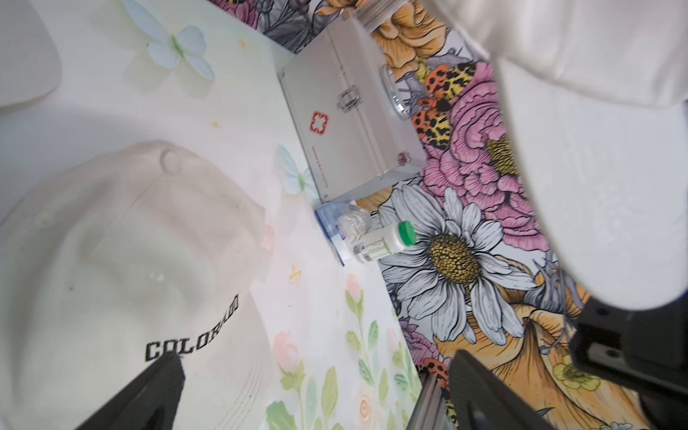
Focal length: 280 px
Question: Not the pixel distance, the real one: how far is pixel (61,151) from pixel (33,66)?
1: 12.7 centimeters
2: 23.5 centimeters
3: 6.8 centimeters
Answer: 3

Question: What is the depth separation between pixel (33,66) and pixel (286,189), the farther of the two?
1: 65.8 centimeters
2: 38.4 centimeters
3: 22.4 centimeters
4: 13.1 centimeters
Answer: 3

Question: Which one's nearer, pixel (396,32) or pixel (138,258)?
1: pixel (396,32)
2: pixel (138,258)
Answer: 2

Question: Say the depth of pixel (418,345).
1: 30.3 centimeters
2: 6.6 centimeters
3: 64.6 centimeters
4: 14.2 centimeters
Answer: 3

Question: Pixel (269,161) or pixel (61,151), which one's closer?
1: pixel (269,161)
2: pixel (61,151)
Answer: 2

